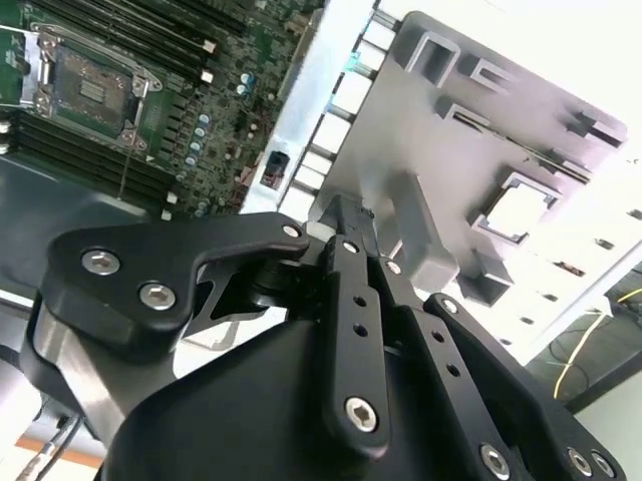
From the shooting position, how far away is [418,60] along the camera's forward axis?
0.307 m

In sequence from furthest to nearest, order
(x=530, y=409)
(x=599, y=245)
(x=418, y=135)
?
(x=599, y=245), (x=418, y=135), (x=530, y=409)

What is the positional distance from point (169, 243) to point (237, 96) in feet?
0.861

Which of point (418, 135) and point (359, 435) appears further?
point (418, 135)

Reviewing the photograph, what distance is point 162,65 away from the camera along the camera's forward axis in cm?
31.1

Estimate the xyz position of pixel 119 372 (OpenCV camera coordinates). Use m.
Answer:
(-0.035, 0.024, 0.069)

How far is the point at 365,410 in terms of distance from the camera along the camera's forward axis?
67 millimetres

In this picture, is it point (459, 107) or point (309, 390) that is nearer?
point (309, 390)

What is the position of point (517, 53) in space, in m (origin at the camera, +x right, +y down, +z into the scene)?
(0.158, -0.147, 0.315)

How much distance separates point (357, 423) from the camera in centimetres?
6.4

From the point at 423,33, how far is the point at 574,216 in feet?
0.805

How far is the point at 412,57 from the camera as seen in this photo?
278 mm

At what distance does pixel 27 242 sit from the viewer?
293mm

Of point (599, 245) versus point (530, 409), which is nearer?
point (530, 409)

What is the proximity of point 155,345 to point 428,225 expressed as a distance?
238mm

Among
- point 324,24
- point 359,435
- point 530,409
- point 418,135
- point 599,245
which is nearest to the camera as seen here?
point 359,435

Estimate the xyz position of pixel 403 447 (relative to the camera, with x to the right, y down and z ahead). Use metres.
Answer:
(0.015, 0.038, 0.070)

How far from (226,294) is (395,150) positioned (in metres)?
0.276

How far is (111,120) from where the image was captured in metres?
0.334

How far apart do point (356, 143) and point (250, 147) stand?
9.3 cm

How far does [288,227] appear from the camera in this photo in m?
0.119

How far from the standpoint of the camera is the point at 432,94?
12.86 inches

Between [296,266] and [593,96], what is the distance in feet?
1.131
